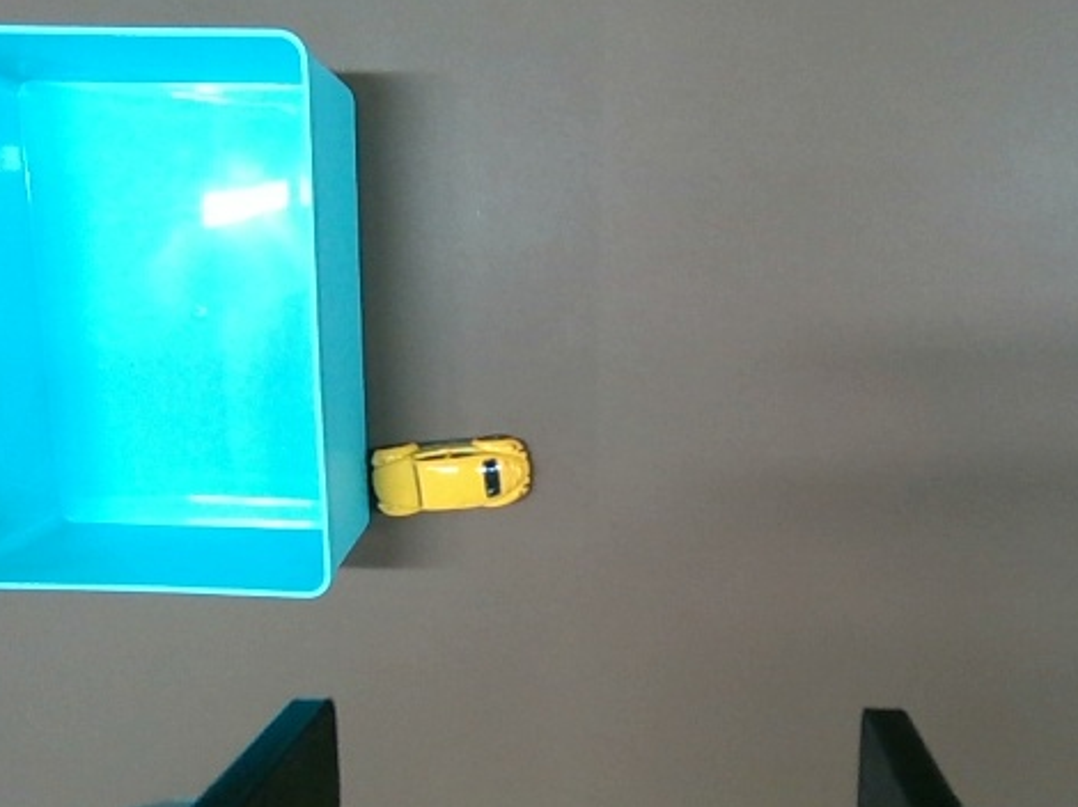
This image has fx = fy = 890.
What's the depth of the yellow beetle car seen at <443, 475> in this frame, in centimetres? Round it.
59 cm
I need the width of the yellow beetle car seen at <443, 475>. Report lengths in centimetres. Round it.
5 cm
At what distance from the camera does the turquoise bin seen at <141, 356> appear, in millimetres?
607 mm
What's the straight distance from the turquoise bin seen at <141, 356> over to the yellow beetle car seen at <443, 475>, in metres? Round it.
0.23 m
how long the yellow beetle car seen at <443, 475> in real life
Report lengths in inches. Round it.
4 in
